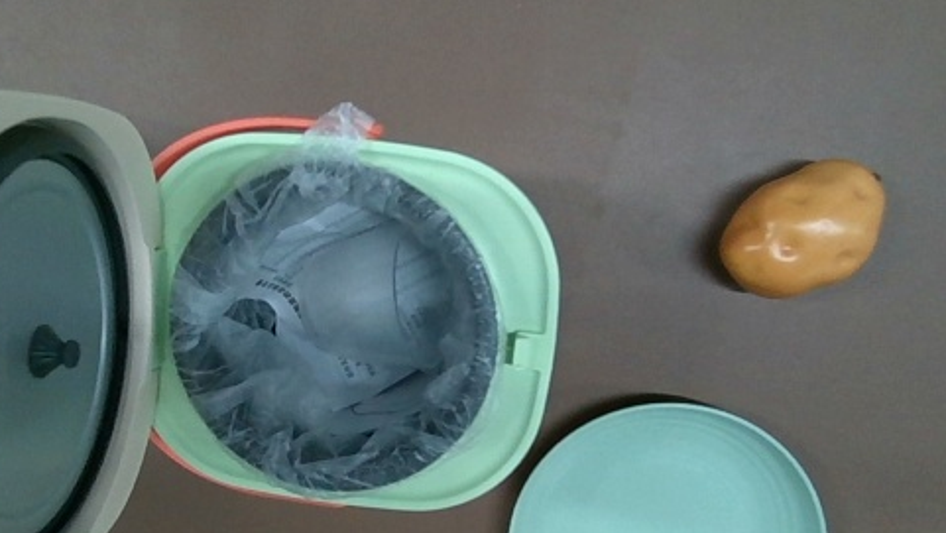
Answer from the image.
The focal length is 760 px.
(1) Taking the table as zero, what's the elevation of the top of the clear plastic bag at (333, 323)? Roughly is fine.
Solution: It reaches 0.19 m.
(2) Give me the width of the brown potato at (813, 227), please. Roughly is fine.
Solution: Just about 0.06 m.
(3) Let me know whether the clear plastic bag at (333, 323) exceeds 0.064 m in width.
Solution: Yes
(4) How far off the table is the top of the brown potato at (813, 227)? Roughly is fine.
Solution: Its top is 0.06 m up.
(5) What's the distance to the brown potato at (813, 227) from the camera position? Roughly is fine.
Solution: Around 0.41 m.
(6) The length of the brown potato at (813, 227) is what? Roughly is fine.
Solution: Around 0.09 m long.
